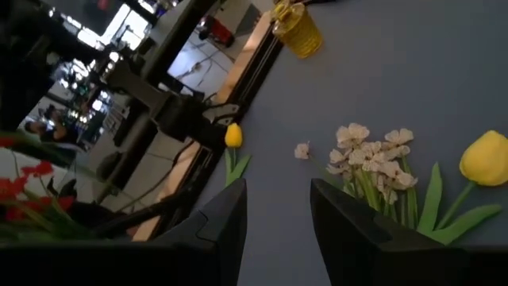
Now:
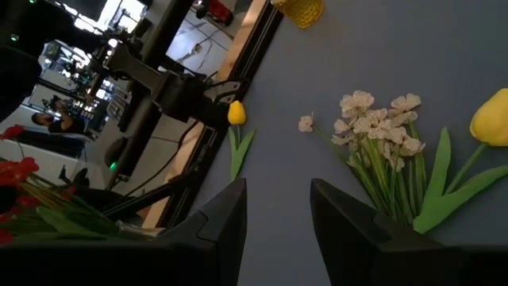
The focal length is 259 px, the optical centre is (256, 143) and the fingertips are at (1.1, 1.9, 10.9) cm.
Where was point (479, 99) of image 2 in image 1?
[469, 139]
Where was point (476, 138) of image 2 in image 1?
[465, 176]
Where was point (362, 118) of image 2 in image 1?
[357, 150]
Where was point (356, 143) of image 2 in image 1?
[351, 173]
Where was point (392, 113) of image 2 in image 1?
[386, 146]
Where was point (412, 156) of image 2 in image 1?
[404, 191]
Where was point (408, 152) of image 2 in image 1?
[400, 187]
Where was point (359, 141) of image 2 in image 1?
[354, 171]
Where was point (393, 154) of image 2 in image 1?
[386, 187]
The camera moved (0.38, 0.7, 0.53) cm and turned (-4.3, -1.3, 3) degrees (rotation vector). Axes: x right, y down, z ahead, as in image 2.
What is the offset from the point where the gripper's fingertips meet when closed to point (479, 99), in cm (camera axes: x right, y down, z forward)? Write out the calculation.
Same point in image 1: (469, 139)
Lens distortion: small
With the camera's turn undone = (469, 139) rotated by (4.3, 1.3, -3) degrees = (479, 108)
Parallax in y = 108 − 99 = 9 px, too small to triangulate
Estimated depth ≈ 24.6 cm
Right of the camera ≈ 21.4 cm
Down from the camera ≈ -4.2 cm
Offset = (right, down, depth) − fingertips = (21.4, -4.2, 24.6) − (1.1, 1.9, 10.9) = (20.3, -6.1, 13.7) cm
Between the fingers? no
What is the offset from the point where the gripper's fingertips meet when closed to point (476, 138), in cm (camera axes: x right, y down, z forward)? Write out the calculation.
Same point in image 1: (465, 176)
Lens distortion: small
With the camera's turn undone = (465, 176) rotated by (4.3, 1.3, -3) degrees = (475, 146)
Parallax in y = 146 − 138 = 8 px, too small to triangulate
Estimated depth ≈ 22.8 cm
Right of the camera ≈ 19.6 cm
Down from the camera ≈ -0.5 cm
Offset = (right, down, depth) − fingertips = (19.6, -0.5, 22.8) − (1.1, 1.9, 10.9) = (18.5, -2.4, 11.9) cm
Between the fingers? no
